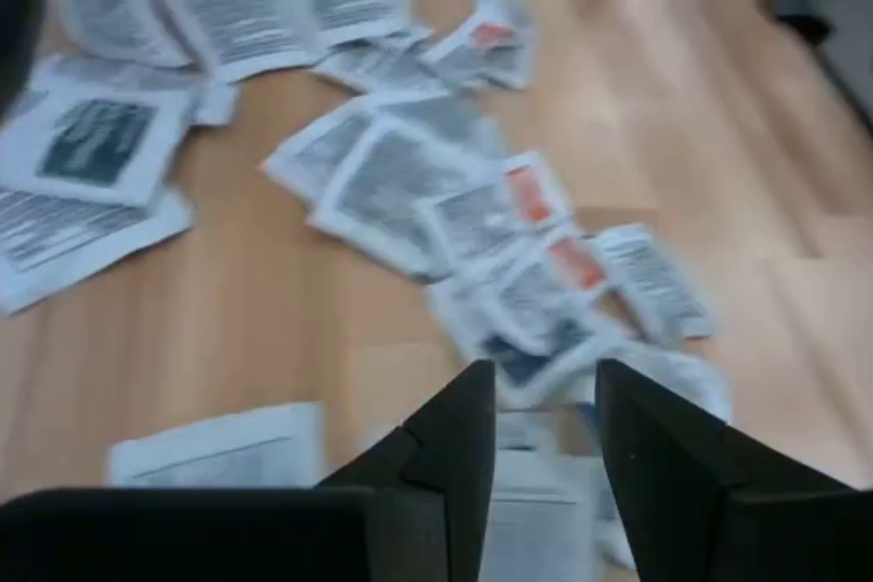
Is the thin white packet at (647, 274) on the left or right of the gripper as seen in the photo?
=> Right
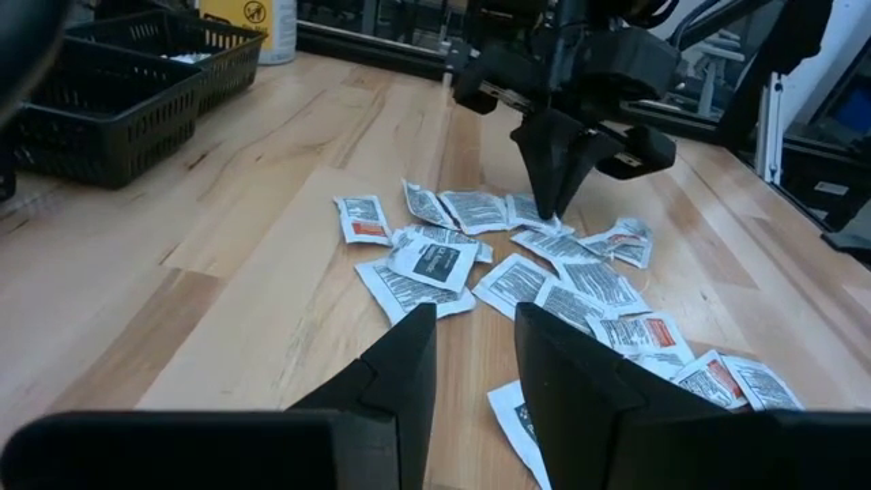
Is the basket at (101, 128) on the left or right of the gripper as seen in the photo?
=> Left
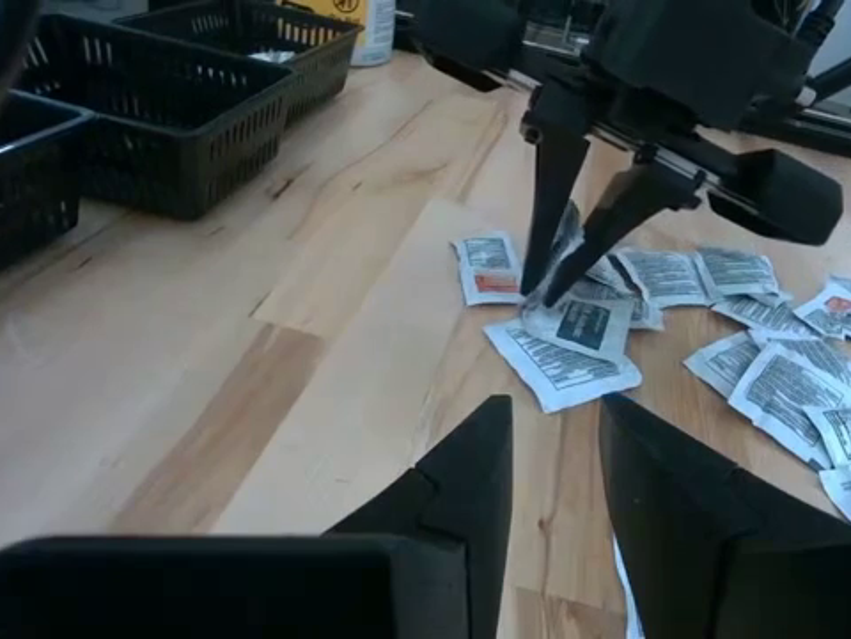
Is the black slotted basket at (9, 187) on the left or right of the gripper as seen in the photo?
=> Left
